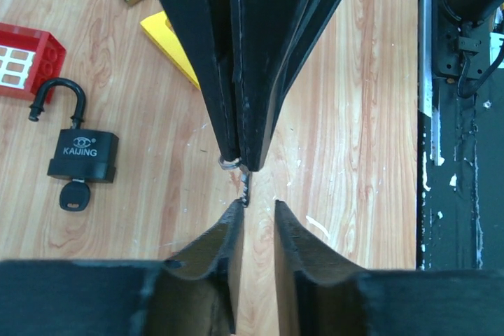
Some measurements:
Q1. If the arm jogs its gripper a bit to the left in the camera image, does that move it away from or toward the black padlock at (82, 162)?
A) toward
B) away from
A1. A)

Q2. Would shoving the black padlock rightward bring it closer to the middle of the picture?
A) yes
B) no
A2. A)

